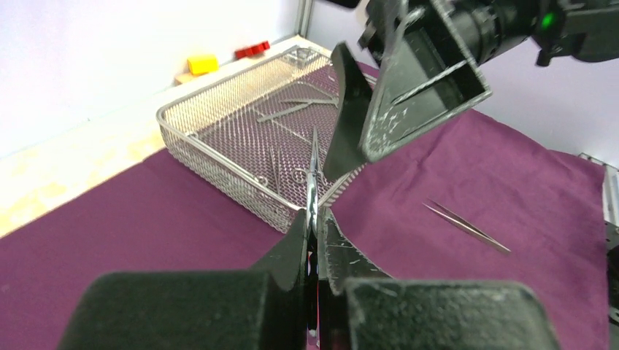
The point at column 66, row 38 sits 0.411m from the camera.
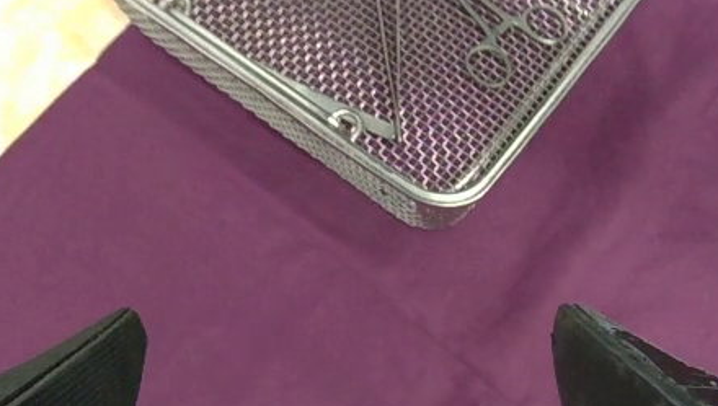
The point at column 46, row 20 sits 0.439m from the camera.
